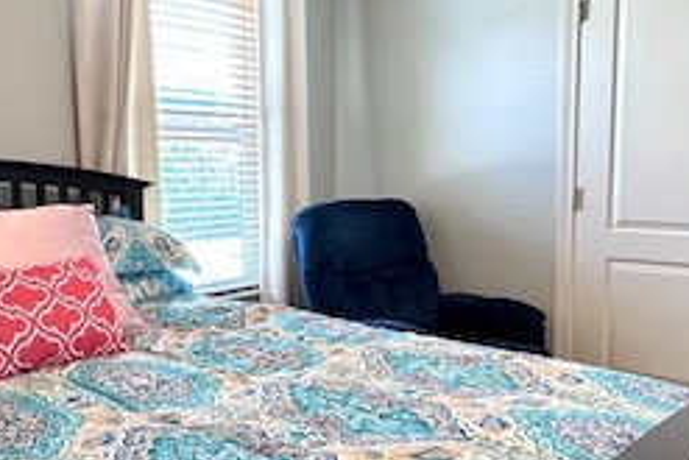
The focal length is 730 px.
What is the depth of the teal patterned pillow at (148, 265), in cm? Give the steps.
Endpoints: (108, 261), (196, 261)
Actual size ~ 28.3 cm
Size in the image = 196 - 108 = 88 px
Distance = focal length * actual size / size in the image = 730 * 28.3 / 88 = 234.8 cm
